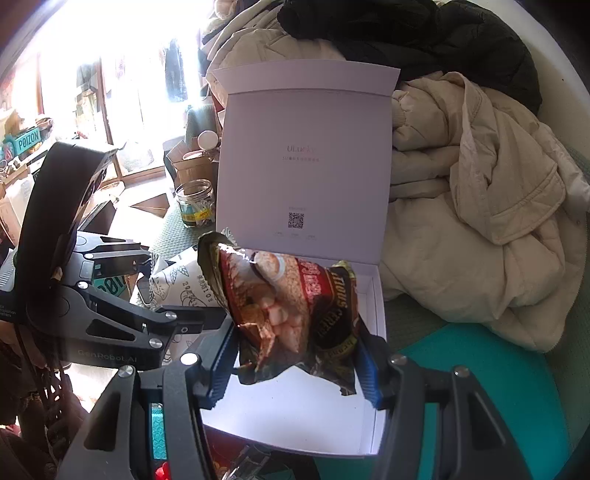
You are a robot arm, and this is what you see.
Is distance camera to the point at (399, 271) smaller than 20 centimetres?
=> no
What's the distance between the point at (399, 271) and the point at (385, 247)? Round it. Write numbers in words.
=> four centimetres
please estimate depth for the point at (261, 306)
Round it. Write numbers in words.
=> eight centimetres
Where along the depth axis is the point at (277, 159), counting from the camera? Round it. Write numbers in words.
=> twenty-seven centimetres
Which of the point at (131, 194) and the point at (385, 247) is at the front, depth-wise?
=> the point at (385, 247)
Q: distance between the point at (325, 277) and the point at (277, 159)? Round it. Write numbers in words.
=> twenty-two centimetres
